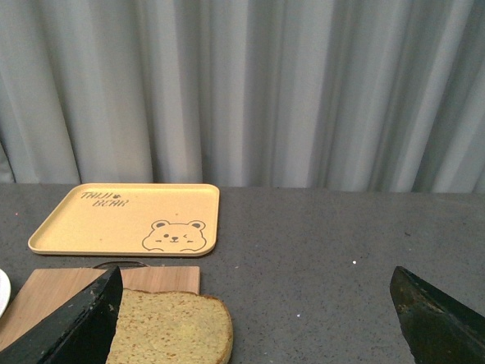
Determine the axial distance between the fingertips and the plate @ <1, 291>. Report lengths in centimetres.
22.7 cm

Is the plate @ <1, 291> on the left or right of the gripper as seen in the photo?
left

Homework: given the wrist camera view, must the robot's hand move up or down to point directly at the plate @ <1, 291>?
down

